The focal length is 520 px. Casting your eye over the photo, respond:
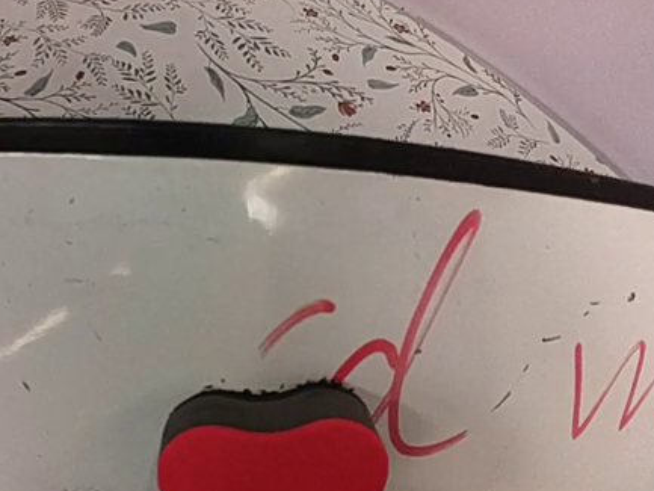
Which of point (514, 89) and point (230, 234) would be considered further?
point (514, 89)

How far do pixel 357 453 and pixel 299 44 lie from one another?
411 mm

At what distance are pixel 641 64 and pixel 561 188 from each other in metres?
0.450

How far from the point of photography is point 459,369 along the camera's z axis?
99mm

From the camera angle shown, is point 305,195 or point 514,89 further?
point 514,89

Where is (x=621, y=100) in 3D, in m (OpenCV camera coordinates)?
(0.305, -0.149, 0.460)

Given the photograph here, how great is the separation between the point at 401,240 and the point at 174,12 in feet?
1.340

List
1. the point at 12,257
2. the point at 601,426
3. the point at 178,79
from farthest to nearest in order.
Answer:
the point at 178,79, the point at 601,426, the point at 12,257

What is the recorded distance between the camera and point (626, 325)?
10.9 centimetres

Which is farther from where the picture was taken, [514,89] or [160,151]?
[514,89]

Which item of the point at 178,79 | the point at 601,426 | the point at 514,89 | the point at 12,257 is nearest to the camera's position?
the point at 12,257

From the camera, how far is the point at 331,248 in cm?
8.7

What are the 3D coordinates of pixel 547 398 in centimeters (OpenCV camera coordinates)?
(5.1, 3.4, 10.7)

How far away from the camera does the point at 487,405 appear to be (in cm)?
10.3

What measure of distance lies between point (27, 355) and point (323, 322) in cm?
5.3

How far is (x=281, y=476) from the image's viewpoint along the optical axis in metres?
0.076

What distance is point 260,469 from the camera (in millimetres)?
75

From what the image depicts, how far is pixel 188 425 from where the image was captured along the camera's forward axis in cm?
7.6

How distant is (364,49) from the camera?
452 millimetres

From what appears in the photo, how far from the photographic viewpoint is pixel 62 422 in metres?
0.082

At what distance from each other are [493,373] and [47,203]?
0.090 meters

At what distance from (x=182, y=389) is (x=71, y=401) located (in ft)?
0.068

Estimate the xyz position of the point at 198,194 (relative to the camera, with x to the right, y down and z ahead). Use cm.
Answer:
(-2.0, -0.8, 8.0)
